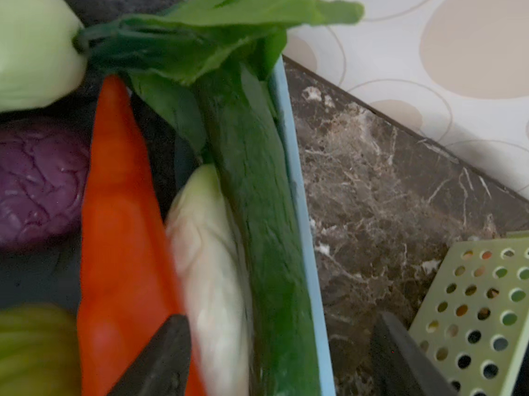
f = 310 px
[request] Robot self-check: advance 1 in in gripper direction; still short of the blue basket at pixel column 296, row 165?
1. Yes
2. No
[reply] 1.
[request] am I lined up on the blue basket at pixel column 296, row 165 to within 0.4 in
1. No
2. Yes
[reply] 1.
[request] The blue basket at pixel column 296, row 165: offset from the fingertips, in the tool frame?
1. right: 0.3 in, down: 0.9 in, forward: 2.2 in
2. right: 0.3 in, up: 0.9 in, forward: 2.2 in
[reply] 2.
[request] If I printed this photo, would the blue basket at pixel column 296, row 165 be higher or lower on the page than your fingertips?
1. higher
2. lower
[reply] 1.
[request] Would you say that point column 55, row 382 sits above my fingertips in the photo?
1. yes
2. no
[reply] 2.
